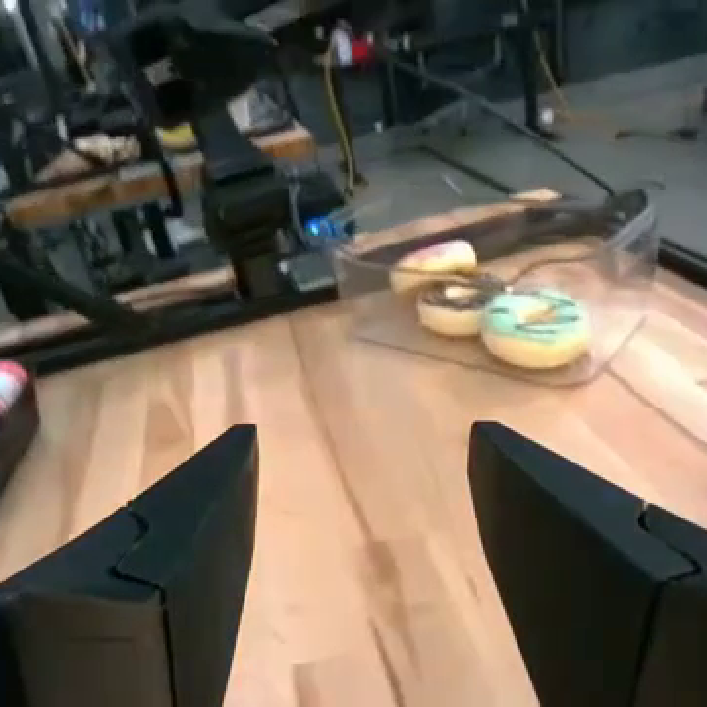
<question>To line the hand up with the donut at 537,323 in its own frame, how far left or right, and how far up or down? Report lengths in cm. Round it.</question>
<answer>Right by 15 cm, down by 10 cm.</answer>
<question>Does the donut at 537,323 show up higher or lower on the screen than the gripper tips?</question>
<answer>Higher.</answer>
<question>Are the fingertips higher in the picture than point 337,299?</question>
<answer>No.</answer>
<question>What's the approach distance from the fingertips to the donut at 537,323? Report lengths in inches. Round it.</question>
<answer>Roughly 14 in.</answer>
